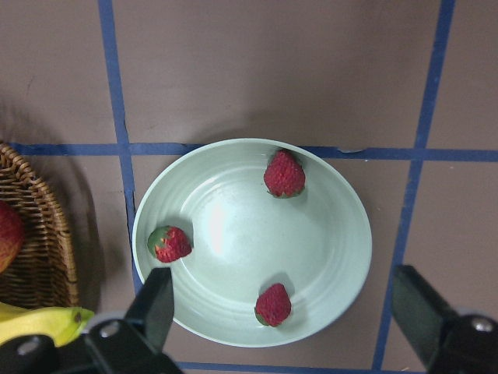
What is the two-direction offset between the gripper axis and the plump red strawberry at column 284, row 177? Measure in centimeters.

0.7 centimeters to the right and 2.2 centimeters up

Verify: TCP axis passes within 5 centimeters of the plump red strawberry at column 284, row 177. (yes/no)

yes

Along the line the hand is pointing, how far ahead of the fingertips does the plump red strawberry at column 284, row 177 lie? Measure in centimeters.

11.7 centimeters

